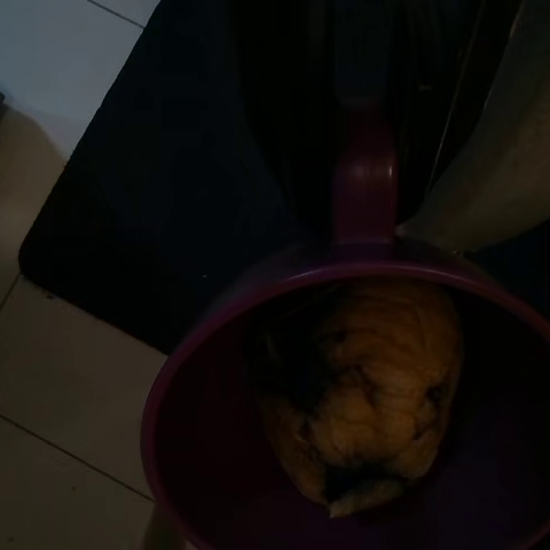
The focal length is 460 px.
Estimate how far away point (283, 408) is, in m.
0.136
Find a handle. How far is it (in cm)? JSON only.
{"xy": [364, 182], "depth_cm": 7.9}
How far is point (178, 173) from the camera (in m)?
0.566
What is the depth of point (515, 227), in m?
0.194
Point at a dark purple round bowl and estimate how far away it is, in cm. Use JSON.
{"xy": [511, 466], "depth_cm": 12.7}
